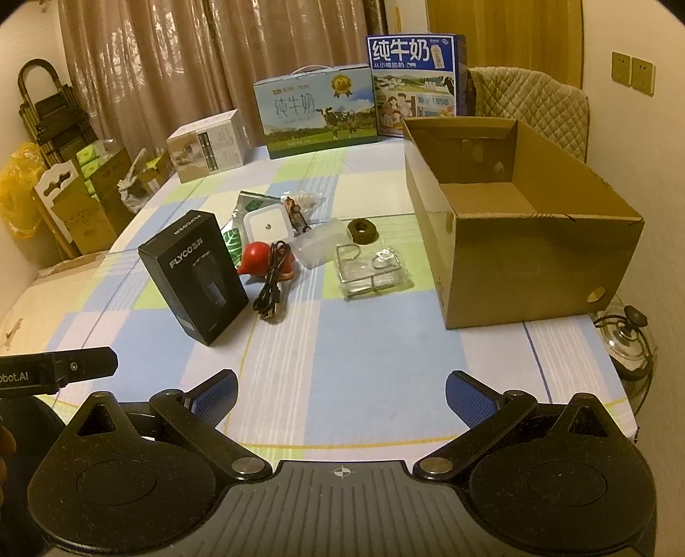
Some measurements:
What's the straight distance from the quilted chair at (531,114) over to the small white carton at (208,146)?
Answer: 86.7 cm
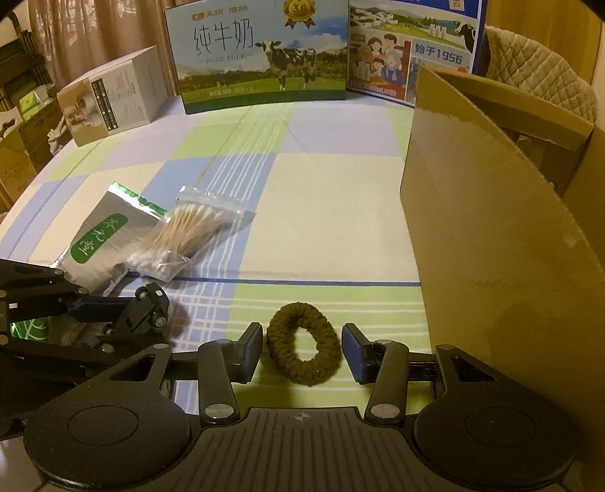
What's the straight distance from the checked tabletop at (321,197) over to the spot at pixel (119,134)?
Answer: 41.6 cm
